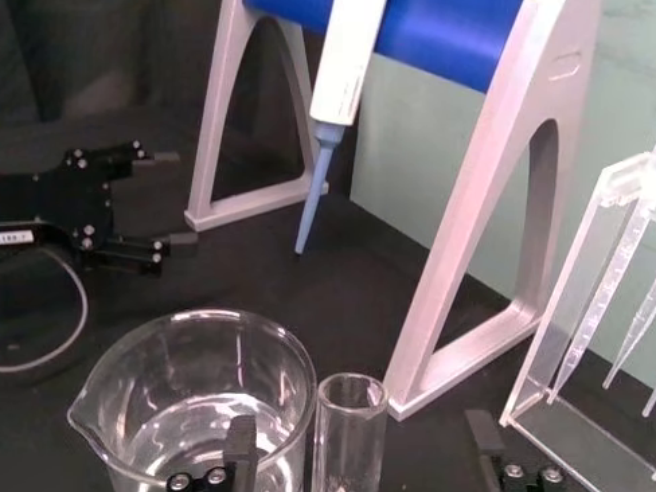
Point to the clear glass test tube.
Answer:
[347, 477]

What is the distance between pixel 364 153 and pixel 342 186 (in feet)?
0.242

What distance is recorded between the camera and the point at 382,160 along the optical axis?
97.4 cm

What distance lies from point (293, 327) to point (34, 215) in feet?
0.670

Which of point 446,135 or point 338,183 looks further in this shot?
point 338,183

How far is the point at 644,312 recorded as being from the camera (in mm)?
274

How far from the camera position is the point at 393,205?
0.991 meters

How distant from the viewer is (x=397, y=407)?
0.350m

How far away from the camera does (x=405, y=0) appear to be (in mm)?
314

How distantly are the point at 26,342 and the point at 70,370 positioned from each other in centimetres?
4.7

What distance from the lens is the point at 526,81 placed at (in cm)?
25.7

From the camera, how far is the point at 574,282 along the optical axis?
28.8cm

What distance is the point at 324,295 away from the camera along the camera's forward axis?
464 mm

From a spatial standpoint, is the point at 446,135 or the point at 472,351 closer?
the point at 472,351

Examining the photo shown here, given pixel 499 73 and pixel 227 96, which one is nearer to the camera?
pixel 499 73

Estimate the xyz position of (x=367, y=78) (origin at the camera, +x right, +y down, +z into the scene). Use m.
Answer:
(0.068, -0.290, 0.927)

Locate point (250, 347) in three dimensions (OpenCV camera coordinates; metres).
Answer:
(-0.038, 0.049, 0.255)

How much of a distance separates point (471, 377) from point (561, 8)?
0.253m
